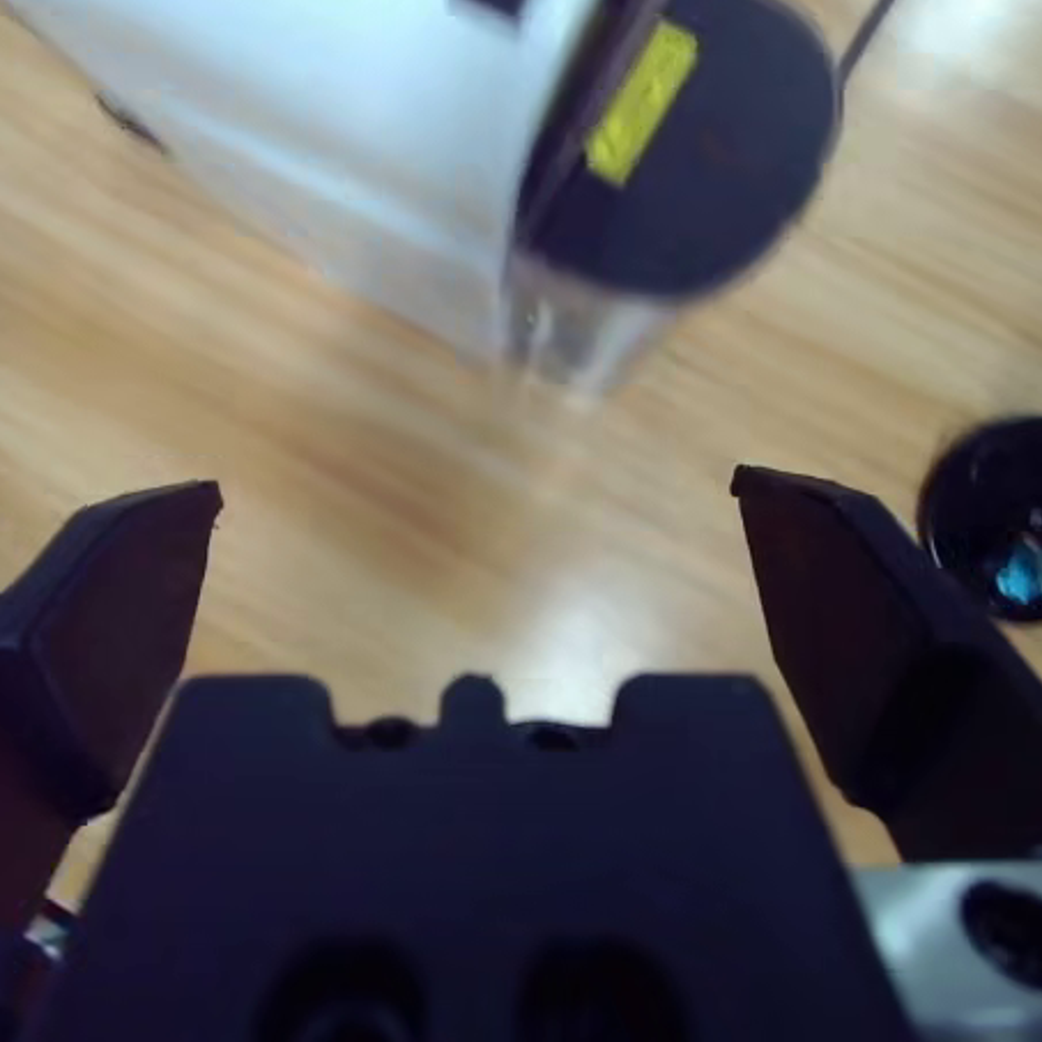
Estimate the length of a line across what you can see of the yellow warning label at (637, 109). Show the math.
Real size: about 5.0 cm
Edge pixels: (598, 176), (685, 30)
Size in pixels = sqrt((685 - 598)^2 + (176 - 30)^2) = 170 px
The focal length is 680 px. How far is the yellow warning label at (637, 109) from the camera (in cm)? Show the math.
Depth = focal length * real size / size in pixels = 680 * 5.0 / 170 = 20.0 cm
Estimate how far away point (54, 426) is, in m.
0.379
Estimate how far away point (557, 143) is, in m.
0.199
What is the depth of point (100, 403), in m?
0.378
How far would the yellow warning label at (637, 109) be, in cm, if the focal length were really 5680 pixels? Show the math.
Depth = focal length * real size / size in pixels = 5680 * 5.0 / 170 = 167.1 cm
